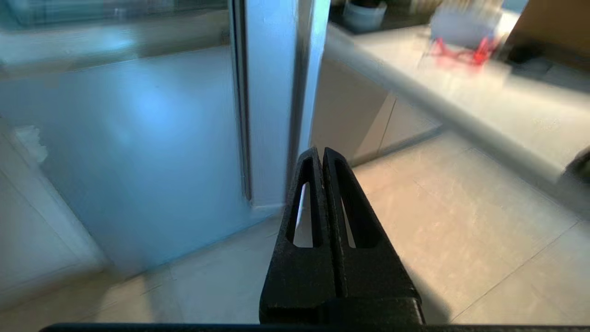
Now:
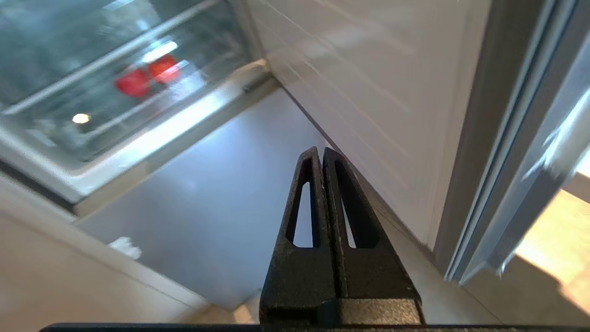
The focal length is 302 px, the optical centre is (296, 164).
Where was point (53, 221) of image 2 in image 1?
out of view
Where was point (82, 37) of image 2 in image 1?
out of view
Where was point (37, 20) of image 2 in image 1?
out of view
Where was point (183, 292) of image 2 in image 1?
[75, 239]
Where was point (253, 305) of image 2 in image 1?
[155, 275]
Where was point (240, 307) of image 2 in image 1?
[136, 278]
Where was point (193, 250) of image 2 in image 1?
[111, 180]
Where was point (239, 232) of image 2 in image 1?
[168, 179]
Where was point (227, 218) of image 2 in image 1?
[160, 157]
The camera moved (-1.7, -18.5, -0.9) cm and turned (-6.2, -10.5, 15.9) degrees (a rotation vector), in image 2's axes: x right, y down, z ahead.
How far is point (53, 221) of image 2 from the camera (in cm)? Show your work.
In image 1: out of view, so can't triangulate
Estimated depth ≈ 69.0 cm
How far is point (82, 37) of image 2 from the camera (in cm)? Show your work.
In image 1: out of view, so can't triangulate
Estimated depth ≈ 54.6 cm
